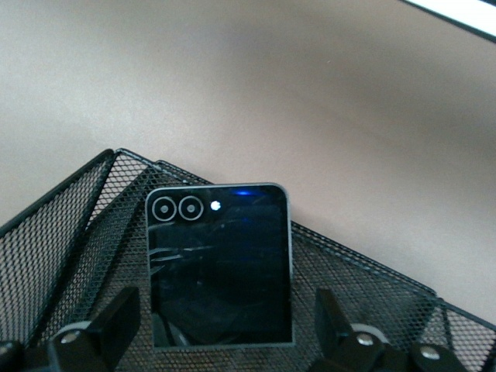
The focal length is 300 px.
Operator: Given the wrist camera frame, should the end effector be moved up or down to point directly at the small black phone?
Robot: up
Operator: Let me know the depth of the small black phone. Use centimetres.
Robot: 15.3
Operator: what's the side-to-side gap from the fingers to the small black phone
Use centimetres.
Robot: left: 0.5
